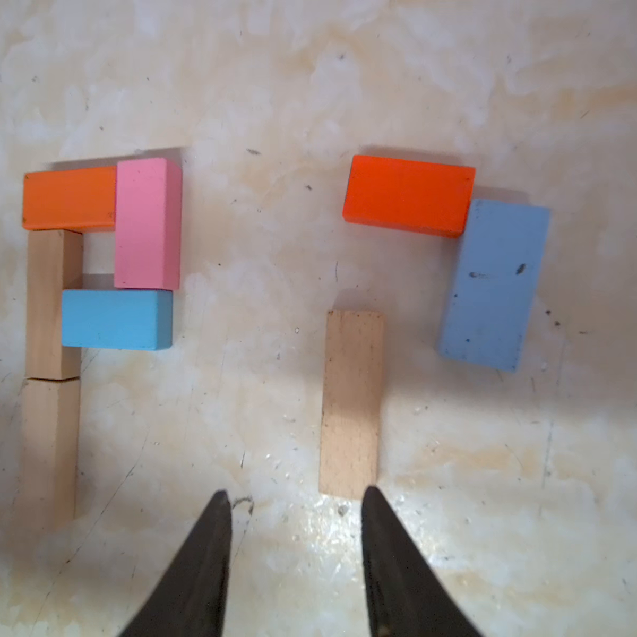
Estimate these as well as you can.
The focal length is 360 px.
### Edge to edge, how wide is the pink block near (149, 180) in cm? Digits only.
3.3

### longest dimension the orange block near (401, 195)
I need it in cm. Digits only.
5.0

